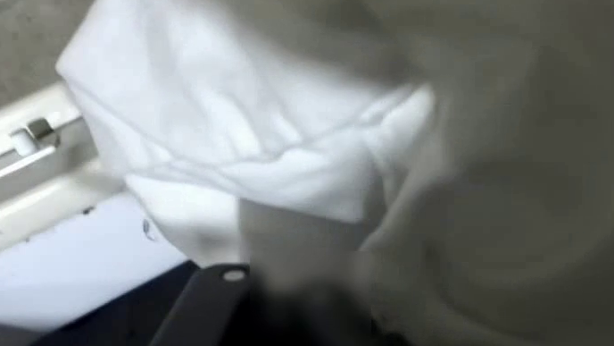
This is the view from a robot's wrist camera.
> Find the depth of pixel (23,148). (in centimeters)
27.6 cm.
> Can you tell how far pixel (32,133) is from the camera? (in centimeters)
28.0 cm.
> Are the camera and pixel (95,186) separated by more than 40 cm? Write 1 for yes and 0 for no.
0
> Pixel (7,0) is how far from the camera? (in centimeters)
60.4 cm.
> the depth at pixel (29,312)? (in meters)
0.281 m.
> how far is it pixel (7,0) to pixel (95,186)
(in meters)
0.418 m.
